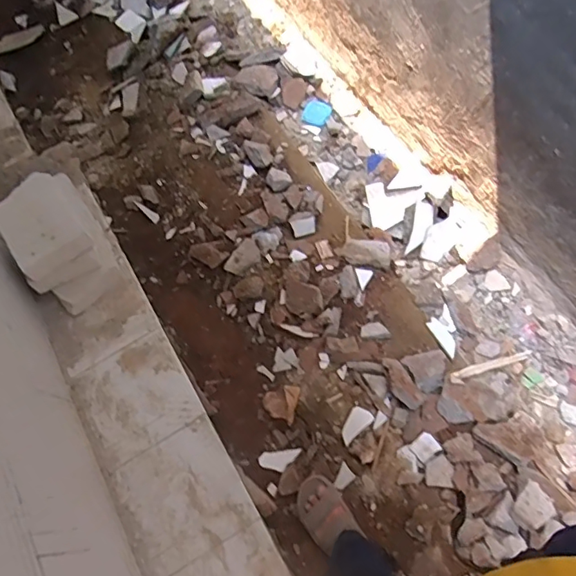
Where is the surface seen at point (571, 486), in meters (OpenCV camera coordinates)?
(0.698, 0.489, 1.266)

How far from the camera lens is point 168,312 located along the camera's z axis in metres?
1.598

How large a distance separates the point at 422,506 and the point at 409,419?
213 mm

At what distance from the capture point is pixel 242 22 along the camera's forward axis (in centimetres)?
202.2

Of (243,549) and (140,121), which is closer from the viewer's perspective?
(243,549)

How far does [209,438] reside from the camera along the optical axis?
52.68 inches

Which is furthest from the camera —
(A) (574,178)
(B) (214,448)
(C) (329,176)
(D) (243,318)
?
(C) (329,176)

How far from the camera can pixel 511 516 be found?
1.221 m

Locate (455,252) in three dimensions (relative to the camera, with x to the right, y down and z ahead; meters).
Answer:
(0.500, -0.107, 1.535)

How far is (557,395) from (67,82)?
1994 millimetres

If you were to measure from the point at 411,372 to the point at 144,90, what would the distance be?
1.367 metres

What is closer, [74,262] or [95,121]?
[74,262]

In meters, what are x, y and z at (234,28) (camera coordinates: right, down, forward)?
(-0.207, -1.011, 2.003)

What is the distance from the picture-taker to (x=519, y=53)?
3.492 feet

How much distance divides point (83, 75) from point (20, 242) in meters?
0.928

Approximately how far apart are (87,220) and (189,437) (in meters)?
0.698

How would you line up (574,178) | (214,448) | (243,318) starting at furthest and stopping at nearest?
(243,318)
(214,448)
(574,178)

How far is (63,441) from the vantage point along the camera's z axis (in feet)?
4.029

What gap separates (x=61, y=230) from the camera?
1398mm

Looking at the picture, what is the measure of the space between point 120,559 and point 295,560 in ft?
1.335

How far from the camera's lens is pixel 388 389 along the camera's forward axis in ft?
4.509

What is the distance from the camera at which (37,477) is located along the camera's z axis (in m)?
1.020

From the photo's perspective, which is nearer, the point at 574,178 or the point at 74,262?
the point at 574,178
